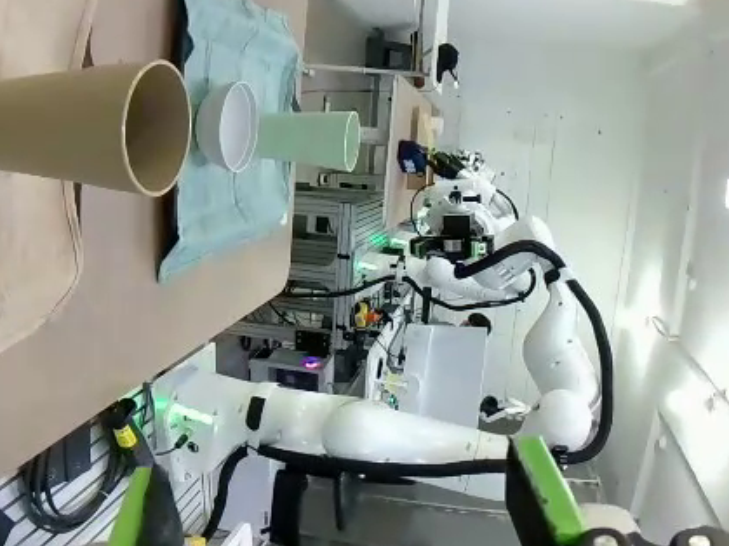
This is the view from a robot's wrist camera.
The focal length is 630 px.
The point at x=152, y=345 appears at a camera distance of 73 cm.
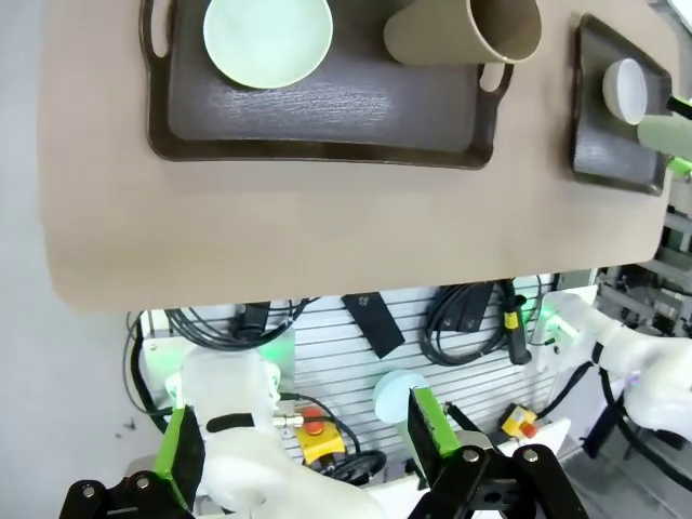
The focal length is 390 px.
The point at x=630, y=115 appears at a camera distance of 50 cm.
